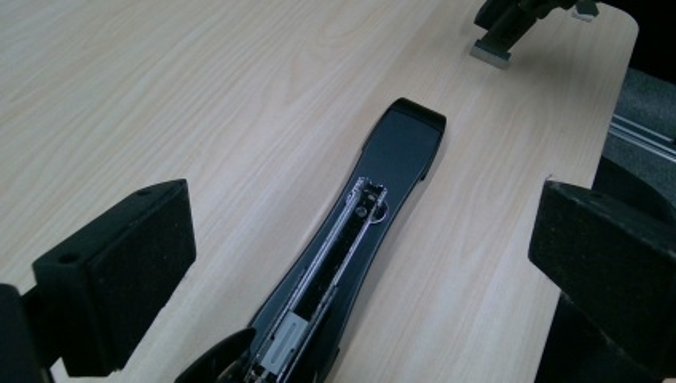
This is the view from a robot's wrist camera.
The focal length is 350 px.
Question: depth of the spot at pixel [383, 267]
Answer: 23.0 cm

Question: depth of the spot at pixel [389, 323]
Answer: 21.5 cm

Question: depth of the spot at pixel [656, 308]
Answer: 6.3 cm

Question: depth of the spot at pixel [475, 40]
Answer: 33.0 cm

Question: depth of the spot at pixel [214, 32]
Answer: 32.2 cm

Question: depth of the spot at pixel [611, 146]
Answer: 105.2 cm

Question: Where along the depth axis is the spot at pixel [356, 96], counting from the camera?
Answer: 29.4 cm

